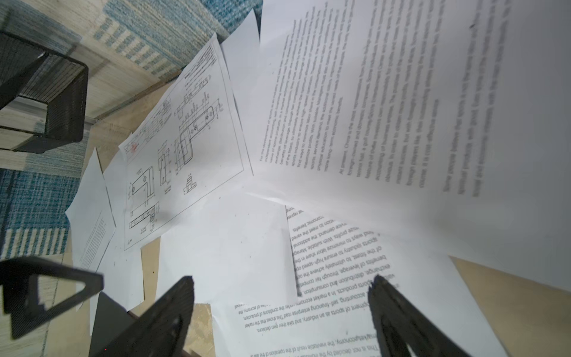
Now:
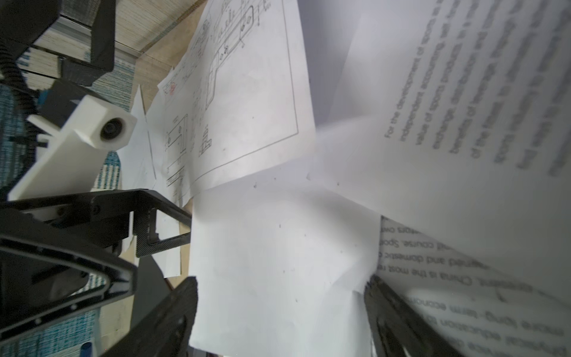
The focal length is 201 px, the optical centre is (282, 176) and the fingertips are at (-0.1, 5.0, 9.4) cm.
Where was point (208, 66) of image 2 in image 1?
[177, 134]
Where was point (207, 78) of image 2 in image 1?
[178, 143]
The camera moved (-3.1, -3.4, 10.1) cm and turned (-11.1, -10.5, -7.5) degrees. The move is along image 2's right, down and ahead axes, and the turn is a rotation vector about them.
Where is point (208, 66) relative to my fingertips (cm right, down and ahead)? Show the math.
Same point in image 1: (177, 134)
Lens distortion: small, but non-square pixels can throw off triangulation
Depth by eye: about 19.1 cm
Right of the camera: about -7.0 cm
Down from the camera: about -9.8 cm
Offset = (right, down, depth) - fingertips = (-7.0, -9.8, 19.1) - (-0.1, 5.0, 9.4) = (-6.9, -14.8, 9.7) cm
Between the fingers? no
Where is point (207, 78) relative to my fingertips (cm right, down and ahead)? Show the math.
Same point in image 1: (178, 143)
Lens distortion: small, but non-square pixels can throw off triangulation
Depth by eye: about 19.0 cm
Right of the camera: about -7.1 cm
Down from the camera: about -8.6 cm
Offset = (right, down, depth) - fingertips = (-7.1, -8.6, 19.0) - (-0.1, 5.0, 9.4) = (-7.0, -13.6, 9.6) cm
Between the fingers? no
